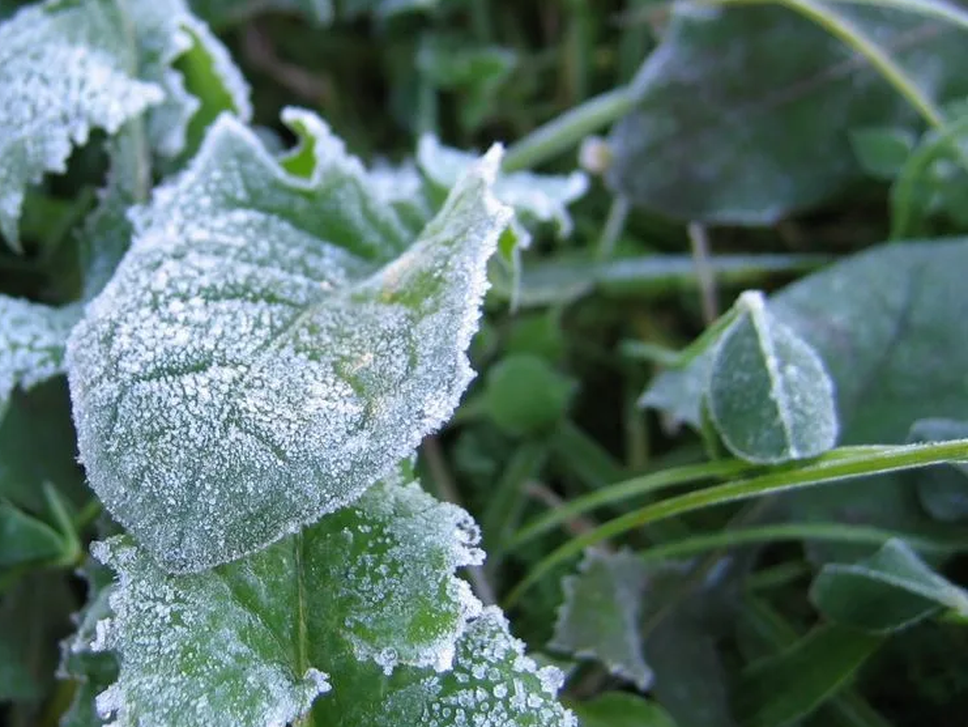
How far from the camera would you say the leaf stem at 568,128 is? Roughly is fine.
22 centimetres
